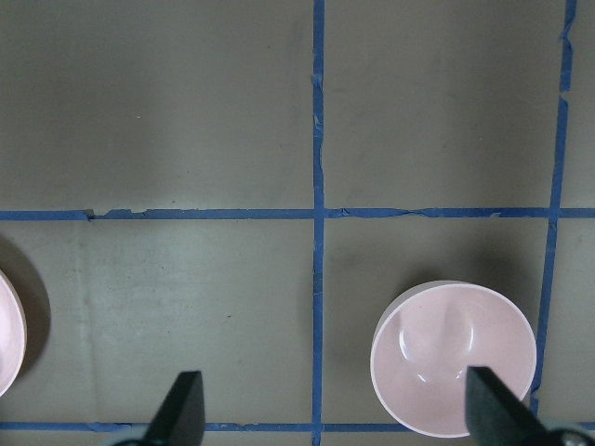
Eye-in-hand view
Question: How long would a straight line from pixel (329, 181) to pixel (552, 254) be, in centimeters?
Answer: 24.0 centimeters

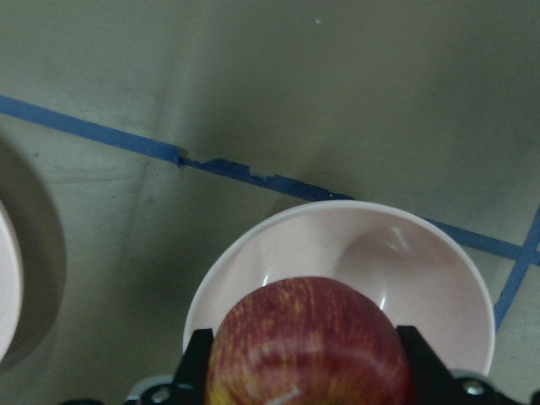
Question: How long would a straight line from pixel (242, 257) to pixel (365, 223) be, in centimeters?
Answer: 7.7 centimeters

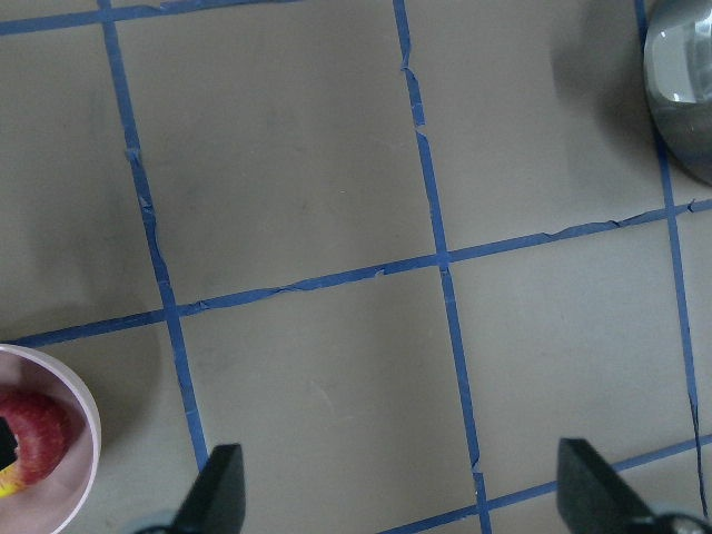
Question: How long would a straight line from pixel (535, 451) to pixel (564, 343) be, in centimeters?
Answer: 10.6 centimeters

